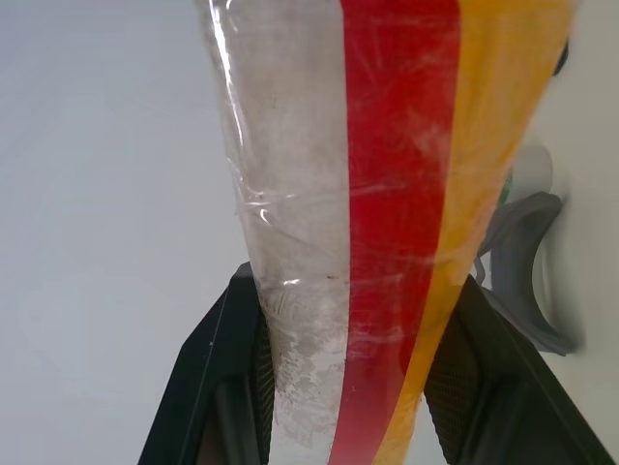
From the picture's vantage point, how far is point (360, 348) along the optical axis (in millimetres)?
68

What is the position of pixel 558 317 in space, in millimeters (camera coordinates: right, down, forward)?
(272, 89, 412)

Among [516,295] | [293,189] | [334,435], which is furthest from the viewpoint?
[516,295]

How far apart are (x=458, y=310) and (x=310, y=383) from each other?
0.107 ft

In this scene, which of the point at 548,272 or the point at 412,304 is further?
the point at 548,272

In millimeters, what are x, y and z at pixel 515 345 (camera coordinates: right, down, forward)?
(34, 18, 62)

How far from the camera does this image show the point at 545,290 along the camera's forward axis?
44.1cm

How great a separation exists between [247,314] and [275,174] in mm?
25

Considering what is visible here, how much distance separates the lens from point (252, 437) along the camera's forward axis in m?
0.065

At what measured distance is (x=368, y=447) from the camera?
88 millimetres

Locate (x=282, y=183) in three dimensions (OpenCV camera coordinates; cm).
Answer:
(-0.4, -0.8, 6.1)

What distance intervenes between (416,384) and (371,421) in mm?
14

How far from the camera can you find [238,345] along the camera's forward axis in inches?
2.47

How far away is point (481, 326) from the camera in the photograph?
62 millimetres

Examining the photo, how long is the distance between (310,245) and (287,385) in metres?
0.036

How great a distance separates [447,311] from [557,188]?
0.448m

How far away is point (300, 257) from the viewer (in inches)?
2.50

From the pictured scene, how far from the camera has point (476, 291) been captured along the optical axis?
0.068 metres

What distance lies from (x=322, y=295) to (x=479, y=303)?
0.027m

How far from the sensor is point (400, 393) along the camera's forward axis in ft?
0.247

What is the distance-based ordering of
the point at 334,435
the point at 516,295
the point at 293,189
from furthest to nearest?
the point at 516,295, the point at 334,435, the point at 293,189
